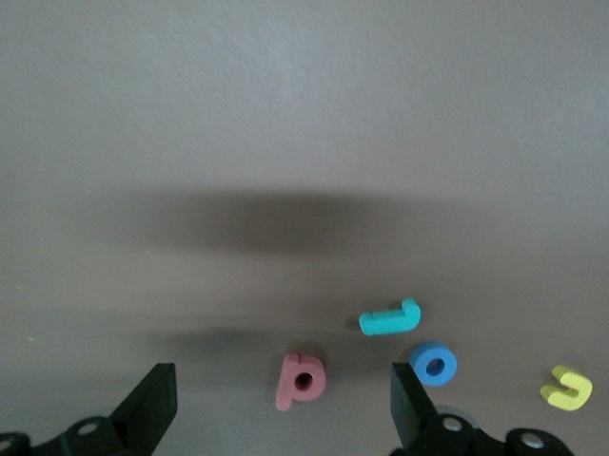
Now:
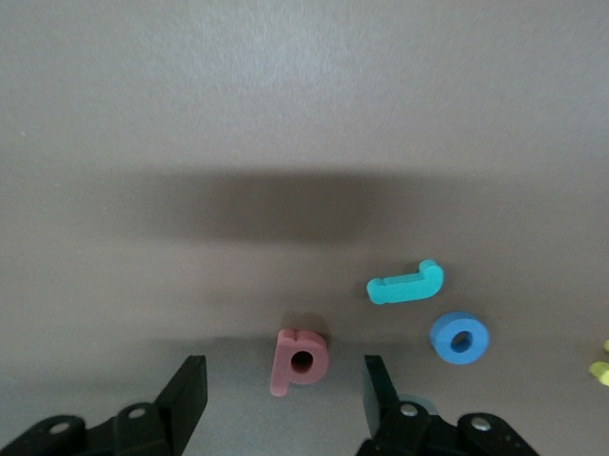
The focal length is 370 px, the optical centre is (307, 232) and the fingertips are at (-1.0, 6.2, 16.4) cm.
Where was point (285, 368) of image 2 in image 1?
[289, 386]
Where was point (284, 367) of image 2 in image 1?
[288, 385]
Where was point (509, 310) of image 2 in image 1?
[474, 341]
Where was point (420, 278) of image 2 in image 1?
[402, 314]
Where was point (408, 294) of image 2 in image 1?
[392, 328]
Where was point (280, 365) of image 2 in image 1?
[285, 384]
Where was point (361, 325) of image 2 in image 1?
[352, 351]
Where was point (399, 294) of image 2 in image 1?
[384, 327]
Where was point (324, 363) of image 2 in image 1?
[322, 383]
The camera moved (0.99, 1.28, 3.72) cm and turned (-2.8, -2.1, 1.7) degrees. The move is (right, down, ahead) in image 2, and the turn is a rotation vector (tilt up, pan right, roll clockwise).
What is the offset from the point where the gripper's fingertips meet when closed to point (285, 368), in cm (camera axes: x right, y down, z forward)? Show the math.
In image 1: (289, 386)
Lens distortion: small
Corrected for the turn = (289, 386) rotated by (2.8, 2.1, -1.7) degrees = (307, 365)
Disparity in x = 307 − 285 = 22 px
Pixels from centre = 307 − 307 = 0 px
Depth = (focal length × move right − pixels from centre × move ahead) / disparity = (370 × 0.99 − 0 × 3.72) / 22 = (366.3 − 0) / 22 = 366.3 / 22 = 16.7 cm
Right of the camera = (x − centre x) × depth / focal length = (285 − 307) × 16.7 / 370 = -1.0 cm
Down from the camera = (y − centre y) × depth / focal length = (368 − 232) × 16.7 / 370 = 6.1 cm
From the fingertips = (right, down, depth) − fingertips = (-1.0, 6.1, 16.7) − (-1.0, 6.2, 16.4) = (0.0, -0.1, 0.3) cm
Between the fingers? yes
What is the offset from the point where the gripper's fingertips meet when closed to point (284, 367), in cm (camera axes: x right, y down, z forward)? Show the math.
In image 1: (288, 385)
Lens distortion: small
Corrected for the turn = (288, 385) rotated by (2.8, 2.1, -1.7) degrees = (306, 364)
Disparity in x = 306 − 284 = 22 px
Pixels from centre = 306 − 307 = -1 px
Depth = (focal length × move right − pixels from centre × move ahead) / disparity = (370 × 0.99 − (-1) × 3.72) / 22 = (366.3 − (-3.72)) / 22 = 370.02 / 22 = 16.8 cm
Right of the camera = (x − centre x) × depth / focal length = (284 − 307) × 16.8 / 370 = -1.0 cm
Down from the camera = (y − centre y) × depth / focal length = (367 − 232) × 16.8 / 370 = 6.1 cm
From the fingertips = (right, down, depth) − fingertips = (-1.0, 6.1, 16.8) − (-1.0, 6.2, 16.4) = (0.0, -0.1, 0.4) cm
Between the fingers? yes
